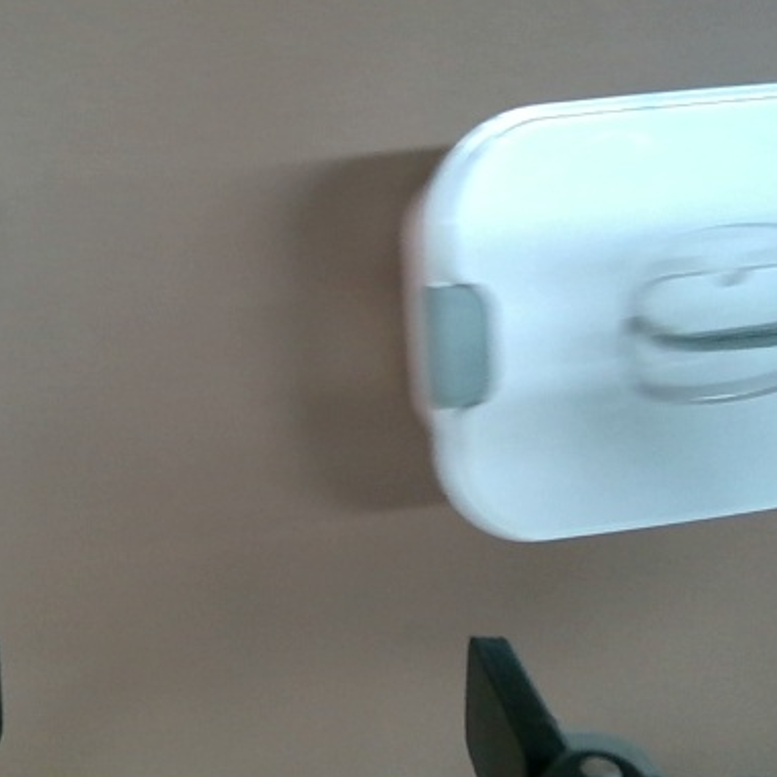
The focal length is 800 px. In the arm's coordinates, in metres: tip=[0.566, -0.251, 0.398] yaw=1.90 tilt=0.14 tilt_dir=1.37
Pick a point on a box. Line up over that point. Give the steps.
Box: pixel (686, 311)
Where the gripper would land: (197, 379)
Offset right in the picture ~ 0.262 m
Offset up in the picture ~ 0.052 m
Picture right, in the arm's axes = (cos(yaw), sin(yaw)) = (cos(1.90), sin(1.90)) = (-0.323, 0.946)
Picture up, in the arm's axes = (-sin(yaw), cos(yaw)) = (-0.946, -0.323)
Move = offset right * picture right + offset up * picture up = 0.262 * (-0.323, 0.946) + 0.052 * (-0.946, -0.323) = (-0.134, 0.231) m
Target = tip + move = (0.566, -0.251) + (-0.134, 0.231) = (0.432, -0.020) m
Distance to move = sqrt((-0.134)**2 + 0.231**2) = 0.267 m
Already lined up (within 0.02 m)? 0.267 >= 0.02, so no
